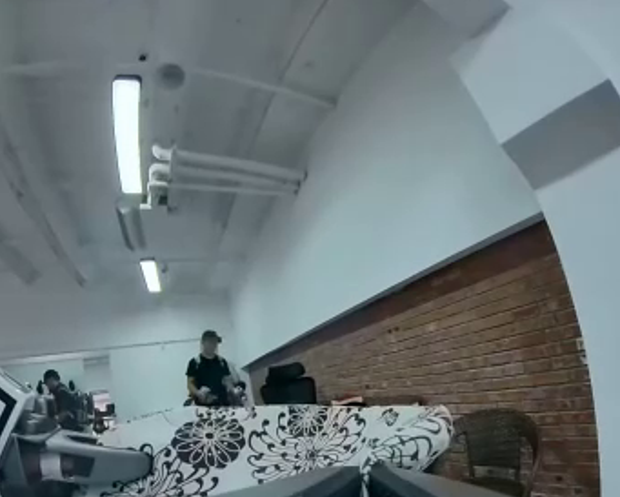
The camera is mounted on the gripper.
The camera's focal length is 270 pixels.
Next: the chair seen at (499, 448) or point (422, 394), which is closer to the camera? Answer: The chair seen at (499, 448)
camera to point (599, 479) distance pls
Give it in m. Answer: 0.43 meters
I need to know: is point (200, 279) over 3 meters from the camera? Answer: Yes
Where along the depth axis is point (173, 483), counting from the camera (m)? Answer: 0.21 meters
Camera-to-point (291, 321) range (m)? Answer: 2.88 meters
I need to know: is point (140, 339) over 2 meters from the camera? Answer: Yes
